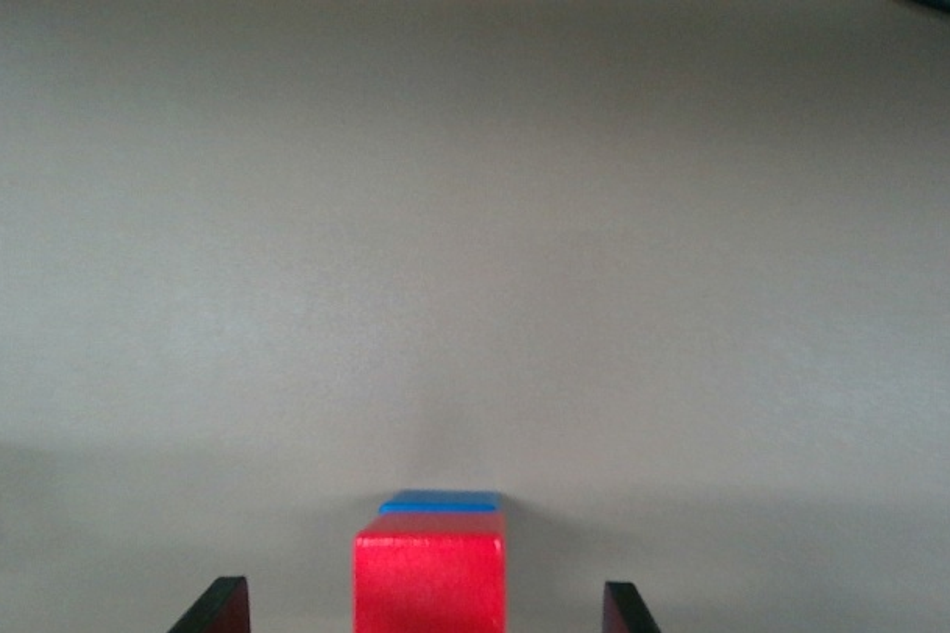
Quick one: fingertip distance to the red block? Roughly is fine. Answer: It's 29 mm.
